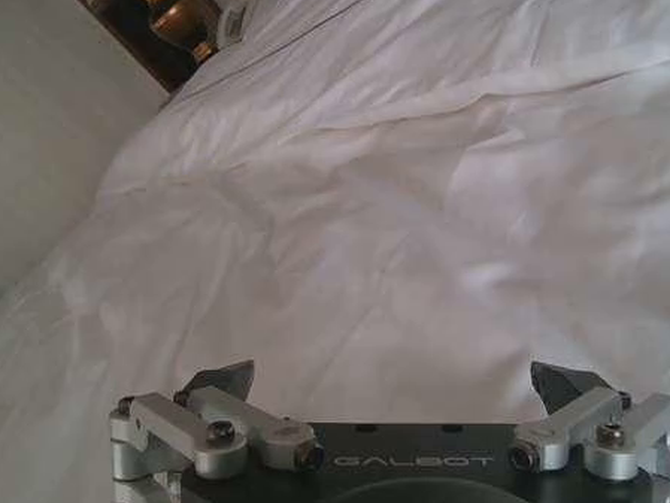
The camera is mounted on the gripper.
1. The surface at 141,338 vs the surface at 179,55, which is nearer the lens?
Going with the surface at 141,338.
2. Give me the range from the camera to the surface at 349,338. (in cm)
About 33 cm from the camera.
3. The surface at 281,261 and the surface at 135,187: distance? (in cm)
Around 94 cm, point to point.
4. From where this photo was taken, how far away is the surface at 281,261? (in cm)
It's 45 cm away.
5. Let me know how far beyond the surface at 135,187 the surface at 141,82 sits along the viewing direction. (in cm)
The surface at 141,82 is 219 cm farther back.
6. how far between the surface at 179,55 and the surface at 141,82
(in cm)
It comes to 29 cm.
